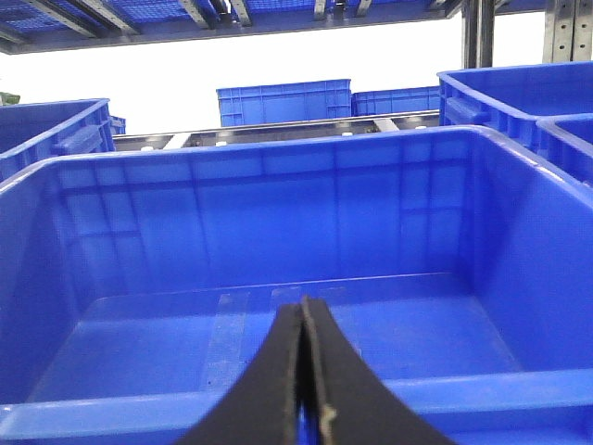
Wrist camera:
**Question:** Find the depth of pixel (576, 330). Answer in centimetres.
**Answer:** Roughly 29.4 cm.

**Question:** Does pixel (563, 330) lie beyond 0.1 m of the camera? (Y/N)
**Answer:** Y

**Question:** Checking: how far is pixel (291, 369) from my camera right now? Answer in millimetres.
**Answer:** Maybe 82 mm.

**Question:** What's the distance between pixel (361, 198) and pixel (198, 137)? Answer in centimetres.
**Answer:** ~73.4 cm

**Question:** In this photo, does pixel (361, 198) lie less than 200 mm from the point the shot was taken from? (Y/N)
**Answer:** N

